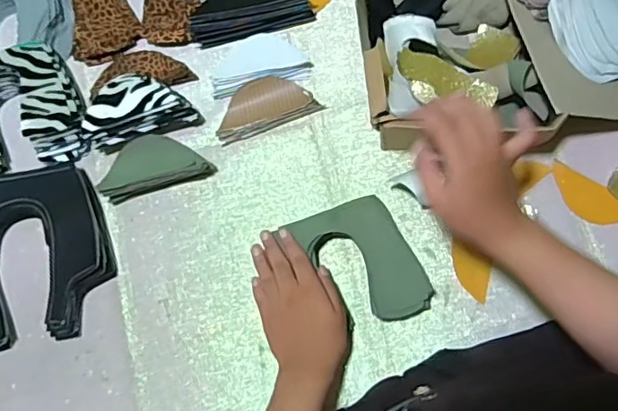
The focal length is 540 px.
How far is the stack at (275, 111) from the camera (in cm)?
65.3
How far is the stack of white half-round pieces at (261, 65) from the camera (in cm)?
66.3
